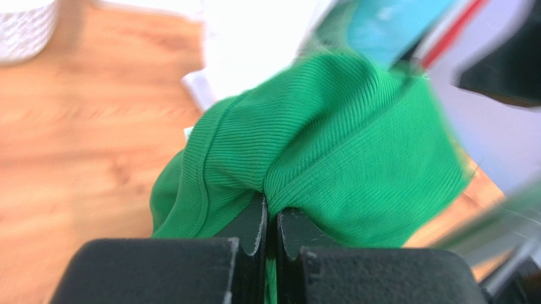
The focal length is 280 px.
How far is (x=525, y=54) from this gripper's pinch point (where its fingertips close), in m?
0.20

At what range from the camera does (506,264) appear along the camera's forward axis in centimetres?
47.7

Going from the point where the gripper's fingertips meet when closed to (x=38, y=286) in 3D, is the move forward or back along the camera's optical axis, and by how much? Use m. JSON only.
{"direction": "forward", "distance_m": 0.069}

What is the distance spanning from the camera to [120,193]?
0.29 metres

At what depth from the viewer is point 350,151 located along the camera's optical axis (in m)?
0.11

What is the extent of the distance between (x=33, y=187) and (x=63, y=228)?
2.08 inches

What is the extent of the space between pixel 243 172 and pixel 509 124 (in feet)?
2.60

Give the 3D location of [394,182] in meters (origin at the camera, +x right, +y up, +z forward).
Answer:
(0.052, -0.012, 0.119)

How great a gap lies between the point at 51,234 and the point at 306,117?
0.858 ft

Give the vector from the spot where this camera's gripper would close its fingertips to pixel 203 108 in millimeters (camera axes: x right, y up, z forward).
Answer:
(-104, 88, 260)

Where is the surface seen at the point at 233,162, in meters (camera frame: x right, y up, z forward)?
(-0.018, -0.003, 0.118)

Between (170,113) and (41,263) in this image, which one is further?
(170,113)

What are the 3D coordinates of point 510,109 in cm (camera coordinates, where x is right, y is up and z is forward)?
(56.2, 10.6, 64.5)

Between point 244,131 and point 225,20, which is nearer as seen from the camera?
point 244,131

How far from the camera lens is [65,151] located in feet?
0.96

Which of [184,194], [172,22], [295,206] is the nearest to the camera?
[295,206]

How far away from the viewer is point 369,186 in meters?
0.12

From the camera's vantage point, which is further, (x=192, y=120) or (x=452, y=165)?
(x=192, y=120)

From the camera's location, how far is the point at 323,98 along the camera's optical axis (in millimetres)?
119

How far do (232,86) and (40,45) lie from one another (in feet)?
0.81

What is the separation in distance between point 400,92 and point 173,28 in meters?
0.52

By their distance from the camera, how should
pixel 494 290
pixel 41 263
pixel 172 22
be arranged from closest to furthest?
pixel 41 263, pixel 494 290, pixel 172 22

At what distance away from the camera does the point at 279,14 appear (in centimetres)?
37.8

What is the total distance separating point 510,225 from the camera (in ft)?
0.46

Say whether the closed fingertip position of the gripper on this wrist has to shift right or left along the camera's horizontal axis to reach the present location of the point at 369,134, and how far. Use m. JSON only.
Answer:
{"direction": "right", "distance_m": 0.040}

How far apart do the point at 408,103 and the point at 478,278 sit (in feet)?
1.53

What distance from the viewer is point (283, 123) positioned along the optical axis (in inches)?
4.52
